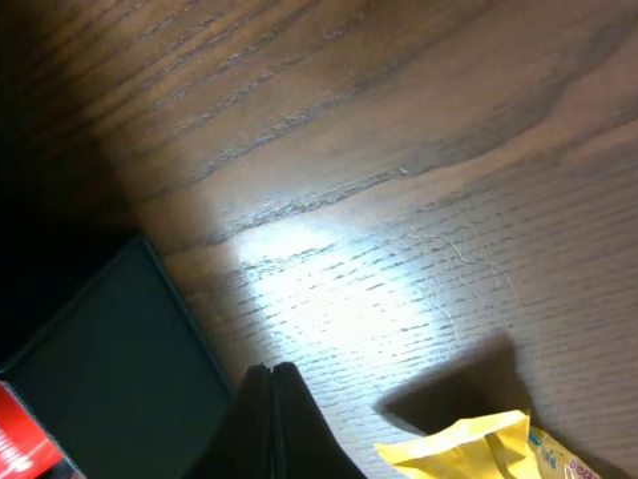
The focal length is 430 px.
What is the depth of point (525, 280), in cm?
15.4
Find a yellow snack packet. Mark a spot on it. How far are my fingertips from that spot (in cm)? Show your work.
Where the fingertips would meet: pixel (265, 396), depth: about 9.5 cm
Yellow snack packet: pixel (489, 447), depth: about 16.7 cm
Forward = object depth - fingertip depth = 16.7 - 9.5 = 7.2 cm
Right of the fingertips: about 8.8 cm
Down from the fingertips: about 4.7 cm
Total distance = sqrt(forward^2 + right^2 + down^2) = sqrt(7.2^2 + 8.8^2 + 4.7^2) = 12.3 cm
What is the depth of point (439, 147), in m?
0.14
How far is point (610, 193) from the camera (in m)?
0.14
